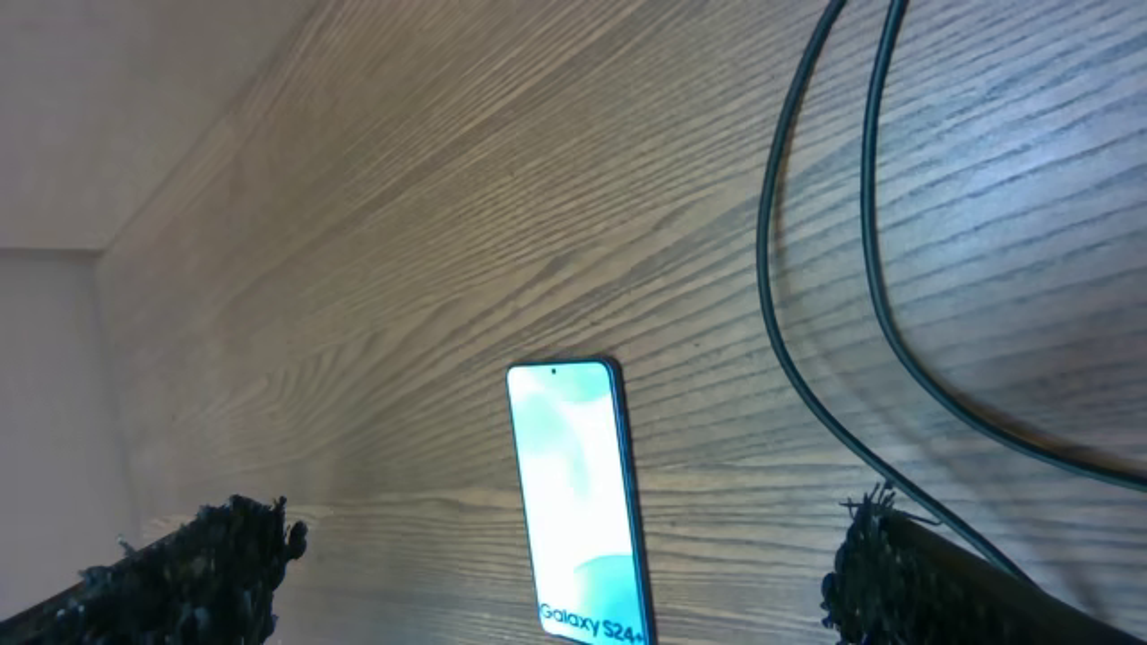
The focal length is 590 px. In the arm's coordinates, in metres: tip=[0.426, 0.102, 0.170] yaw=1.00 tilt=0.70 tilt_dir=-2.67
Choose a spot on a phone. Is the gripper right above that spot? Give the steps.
Phone: pixel (567, 402)
Where the gripper would land: (827, 372)
Offset right in the image ≈ -0.128 m
Offset up in the image ≈ -0.030 m
Image right, in the arm's axes = (cos(yaw), sin(yaw)) = (cos(1.00), sin(1.00)) = (0.540, 0.841)
Image up, in the arm's axes = (-sin(yaw), cos(yaw)) = (-0.841, 0.540)
Move = offset right × image right + offset up × image up = -0.128 × (0.540, 0.841) + (-0.030) × (-0.841, 0.540) = (-0.044, -0.124) m
Goal = tip + move = (0.426, 0.102) + (-0.044, -0.124) = (0.382, -0.022) m
Distance to move = √((-0.044)² + (-0.124)²) = 0.132 m
Lined up (within 0.02 m)? 0.132 ≥ 0.02, so no
